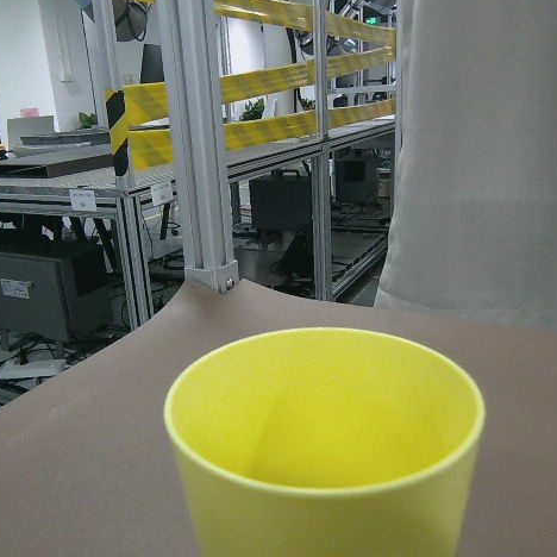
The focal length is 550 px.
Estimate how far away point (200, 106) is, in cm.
39.9
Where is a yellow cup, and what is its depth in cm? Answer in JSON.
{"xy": [324, 443], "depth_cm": 18.6}
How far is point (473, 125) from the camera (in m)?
0.892
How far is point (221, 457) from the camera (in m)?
0.169
